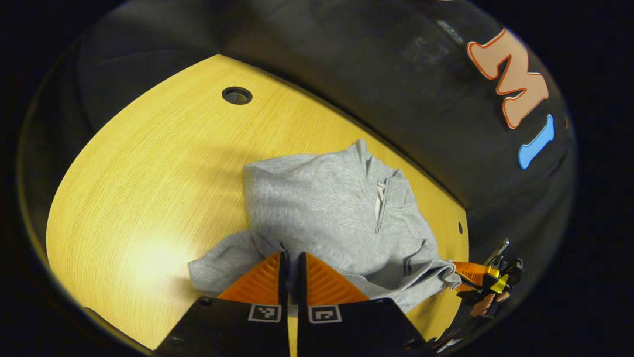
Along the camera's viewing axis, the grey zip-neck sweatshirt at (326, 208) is 24.6 cm out.
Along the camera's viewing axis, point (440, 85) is 25.4 cm out.
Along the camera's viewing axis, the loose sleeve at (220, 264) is 14.9 cm out.
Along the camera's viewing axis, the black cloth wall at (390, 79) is 27.5 cm out.
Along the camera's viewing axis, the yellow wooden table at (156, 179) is 15.8 cm out.
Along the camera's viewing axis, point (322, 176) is 26.0 cm out.
